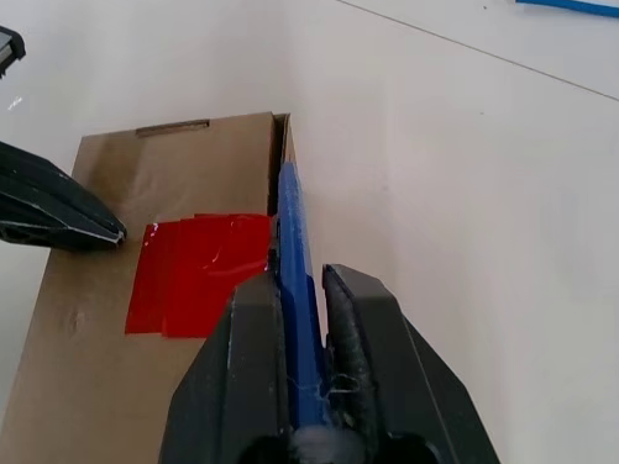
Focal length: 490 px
[INFO] depth of pixel (67, 300) (inches): 6.6
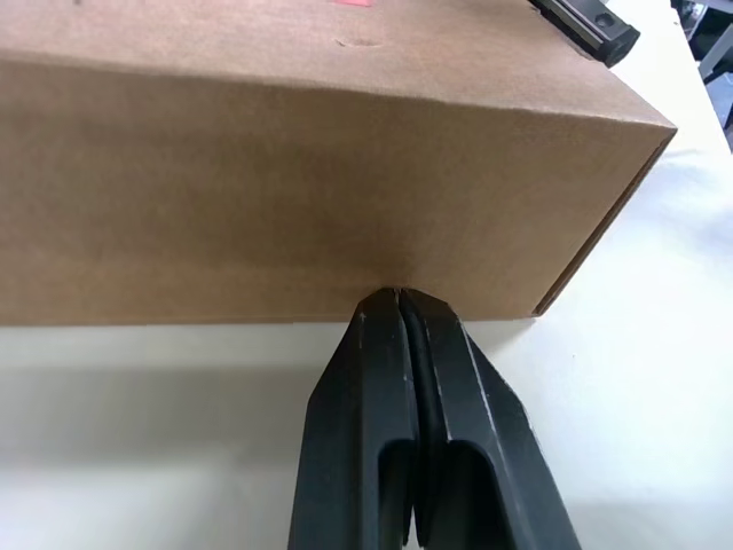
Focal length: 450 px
[INFO] depth of pixel (190, 529) (inches): 3.1
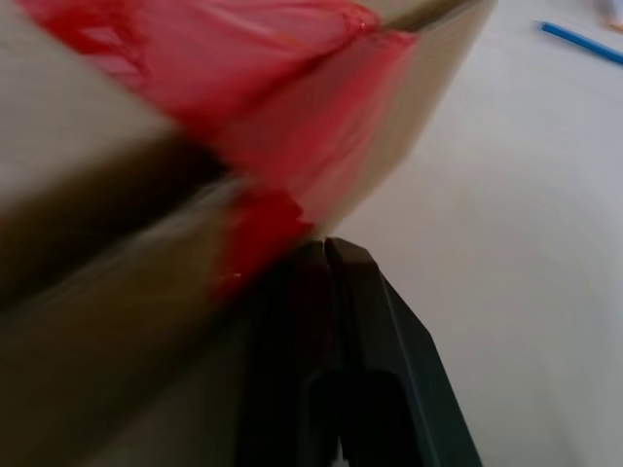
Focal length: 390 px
[INFO] depth of pixel (123, 262) (inches): 2.6
